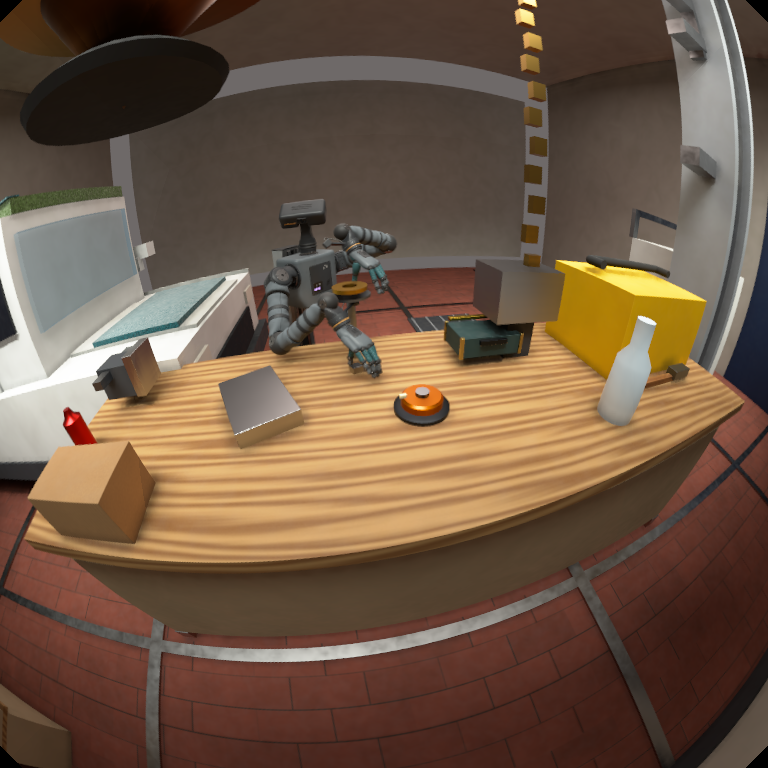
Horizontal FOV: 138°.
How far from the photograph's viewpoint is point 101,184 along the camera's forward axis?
10.670 feet

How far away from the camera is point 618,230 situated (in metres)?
3.88

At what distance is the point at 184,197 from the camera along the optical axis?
5275mm

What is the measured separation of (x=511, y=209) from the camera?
685.4 cm

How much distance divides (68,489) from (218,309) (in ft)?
4.49

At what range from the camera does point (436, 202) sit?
653.5 centimetres

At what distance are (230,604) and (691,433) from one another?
1.49m

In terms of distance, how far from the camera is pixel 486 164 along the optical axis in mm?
6135

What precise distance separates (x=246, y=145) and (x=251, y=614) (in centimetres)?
765.9

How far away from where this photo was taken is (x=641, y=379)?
640mm

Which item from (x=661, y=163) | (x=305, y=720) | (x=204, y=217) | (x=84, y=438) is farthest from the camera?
(x=204, y=217)

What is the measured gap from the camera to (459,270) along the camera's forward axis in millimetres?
5964

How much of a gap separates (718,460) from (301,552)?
9.955 ft

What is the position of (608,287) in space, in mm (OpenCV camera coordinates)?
(743, -319, 836)

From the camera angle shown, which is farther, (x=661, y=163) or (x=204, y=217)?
(x=204, y=217)

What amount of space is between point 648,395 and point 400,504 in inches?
36.83

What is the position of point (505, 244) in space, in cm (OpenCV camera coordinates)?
(318.2, -365.4, 736.4)

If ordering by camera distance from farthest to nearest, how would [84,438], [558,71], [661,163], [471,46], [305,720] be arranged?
1. [558,71]
2. [471,46]
3. [661,163]
4. [305,720]
5. [84,438]

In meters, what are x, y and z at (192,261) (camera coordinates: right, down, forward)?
(-4.479, -2.865, 6.121)

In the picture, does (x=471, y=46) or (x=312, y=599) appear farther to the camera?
(x=471, y=46)

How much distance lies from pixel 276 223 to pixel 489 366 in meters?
6.79

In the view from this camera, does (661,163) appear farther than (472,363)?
Yes

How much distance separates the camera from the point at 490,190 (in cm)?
652.0
